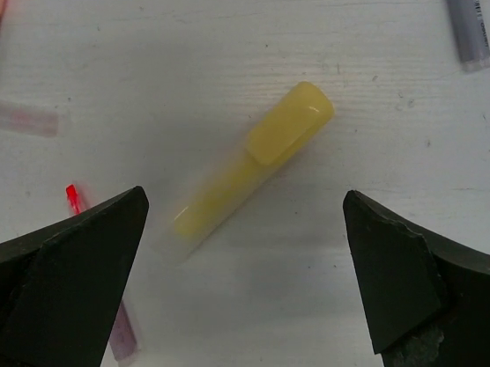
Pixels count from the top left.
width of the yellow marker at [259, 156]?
approx. 2.2 cm
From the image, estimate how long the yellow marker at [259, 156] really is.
approx. 10.7 cm
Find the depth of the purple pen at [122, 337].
approx. 19.3 cm
